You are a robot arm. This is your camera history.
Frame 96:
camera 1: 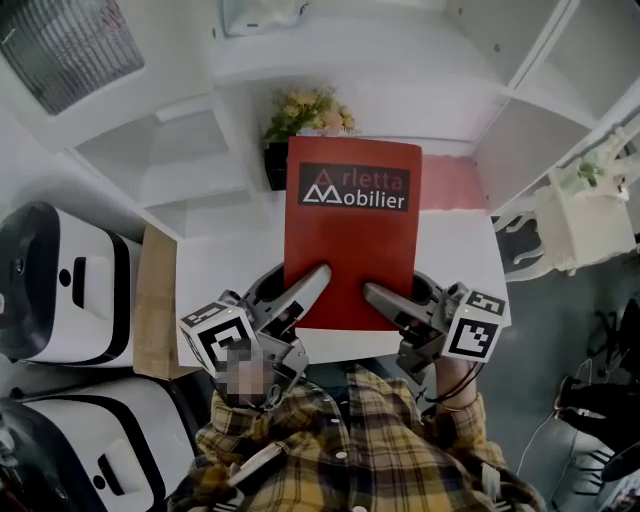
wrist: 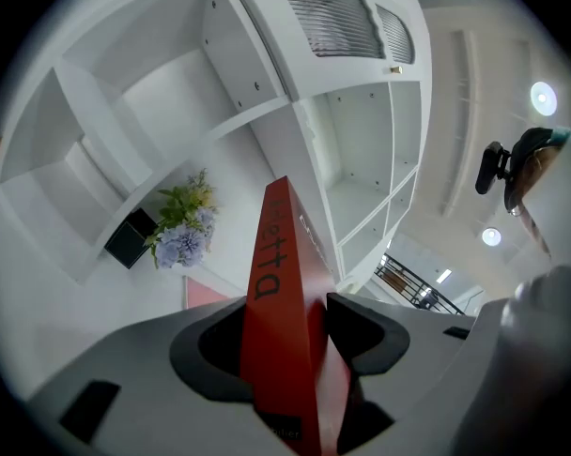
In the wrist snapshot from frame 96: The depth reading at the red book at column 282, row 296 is 73 mm.
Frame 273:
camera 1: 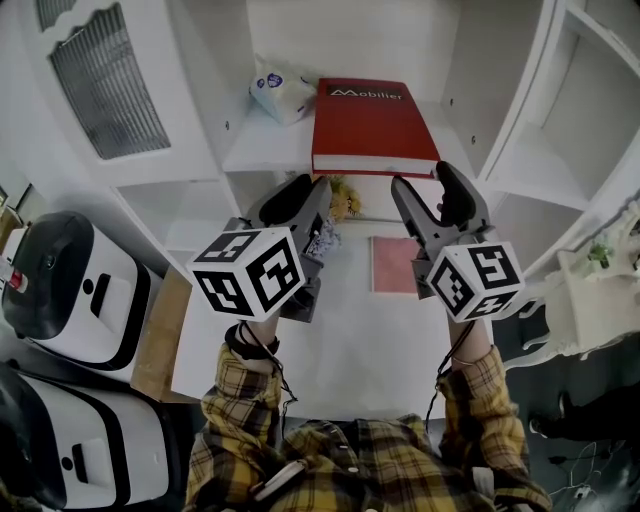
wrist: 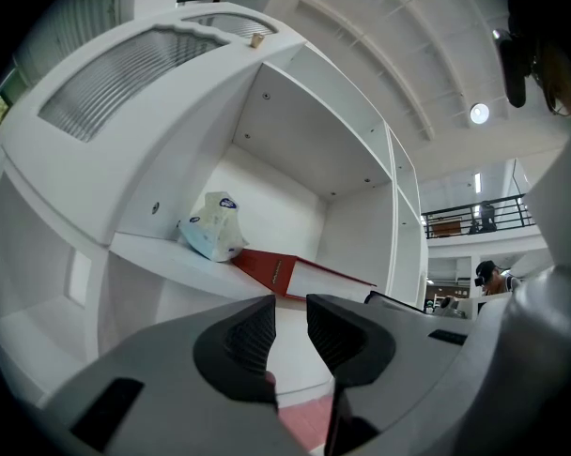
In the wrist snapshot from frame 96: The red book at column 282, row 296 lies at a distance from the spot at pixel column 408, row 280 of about 5080 mm.
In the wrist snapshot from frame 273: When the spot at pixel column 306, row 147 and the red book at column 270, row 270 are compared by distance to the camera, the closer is the red book at column 270, row 270.
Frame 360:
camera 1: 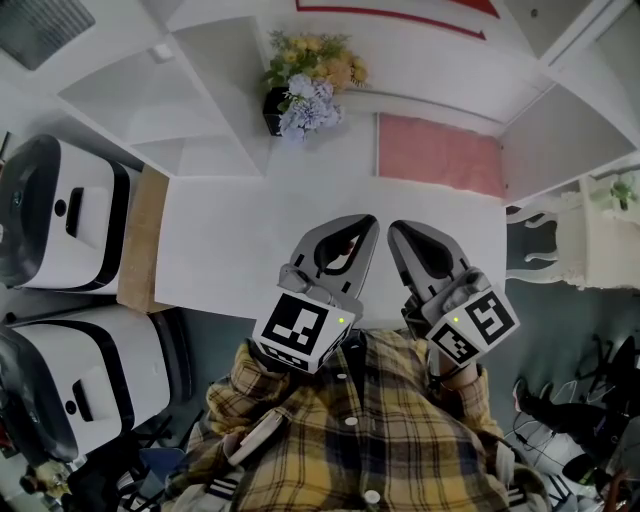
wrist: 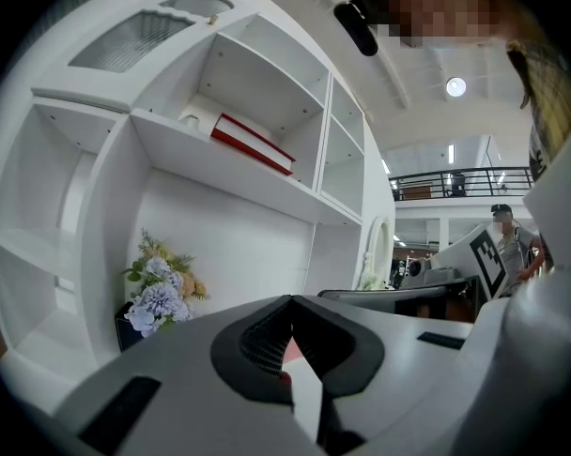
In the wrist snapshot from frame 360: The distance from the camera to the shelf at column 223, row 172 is 295 mm.
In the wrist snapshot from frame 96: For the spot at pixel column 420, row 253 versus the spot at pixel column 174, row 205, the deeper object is the spot at pixel column 420, row 253.
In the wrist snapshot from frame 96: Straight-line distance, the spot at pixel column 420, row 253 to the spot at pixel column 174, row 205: 5783 mm.
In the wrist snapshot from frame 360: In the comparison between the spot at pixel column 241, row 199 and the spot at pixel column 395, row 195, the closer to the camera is the spot at pixel column 241, row 199.
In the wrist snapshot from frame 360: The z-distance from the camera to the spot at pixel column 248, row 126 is 467 mm.
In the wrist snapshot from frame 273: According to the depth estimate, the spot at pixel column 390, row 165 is 320 mm from the camera.
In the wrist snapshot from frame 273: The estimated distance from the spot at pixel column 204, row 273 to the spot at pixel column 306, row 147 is 330 mm.
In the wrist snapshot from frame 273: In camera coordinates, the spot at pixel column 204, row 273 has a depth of 100 mm.
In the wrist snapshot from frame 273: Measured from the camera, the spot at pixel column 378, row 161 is 276 mm away.
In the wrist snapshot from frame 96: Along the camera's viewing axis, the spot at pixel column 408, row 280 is 3272 mm out.
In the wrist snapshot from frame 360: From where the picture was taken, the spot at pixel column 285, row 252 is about 592 mm away.
